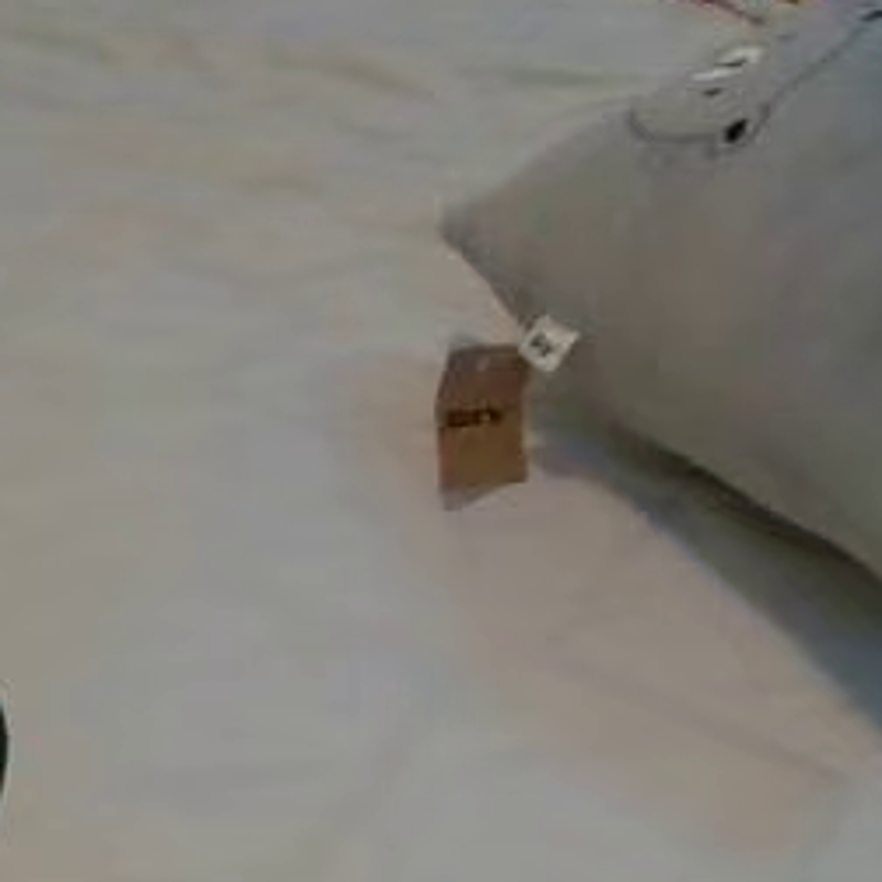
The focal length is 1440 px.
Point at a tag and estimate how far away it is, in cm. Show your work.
Position in the image: (481, 386)
Opposite edges: (481, 348), (481, 491)
Apparent span = 491 - 348 = 143 px
Real span ~ 4.8 cm
Distance from the camera = focal length * real span / apparent span = 1440 * 4.8 / 143 = 48.3 cm
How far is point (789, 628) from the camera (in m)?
0.416
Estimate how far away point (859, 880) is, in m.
0.348
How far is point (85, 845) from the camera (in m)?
0.380
